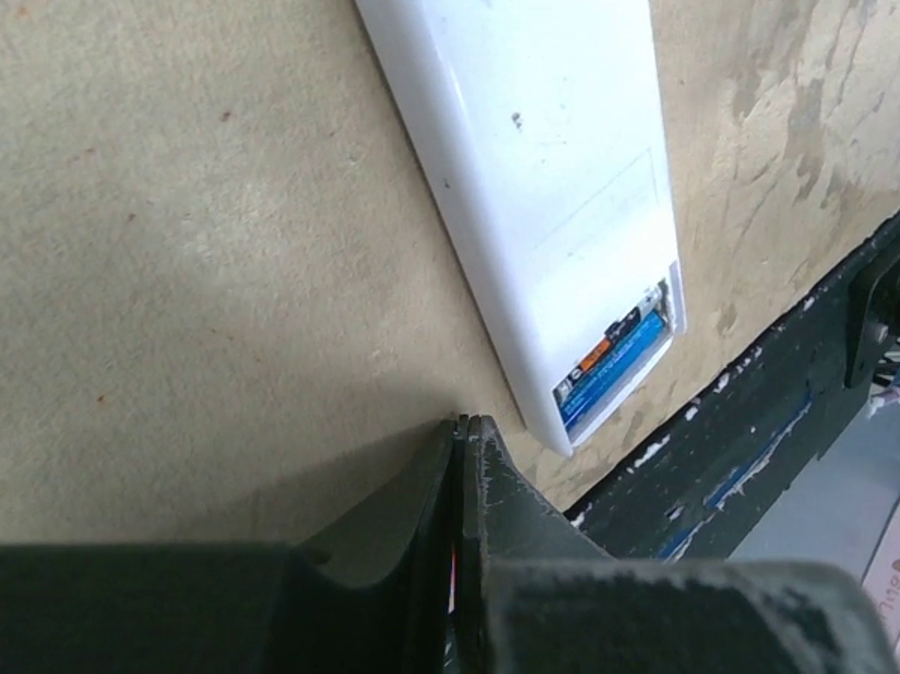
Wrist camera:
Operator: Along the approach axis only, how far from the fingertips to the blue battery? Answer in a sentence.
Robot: In the pointing direction, the distance still to close between the jaws and the blue battery is 2.4 cm.
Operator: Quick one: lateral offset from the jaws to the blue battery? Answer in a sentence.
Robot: For the fingers to line up with the blue battery, the hand should shift 3.9 cm to the right.
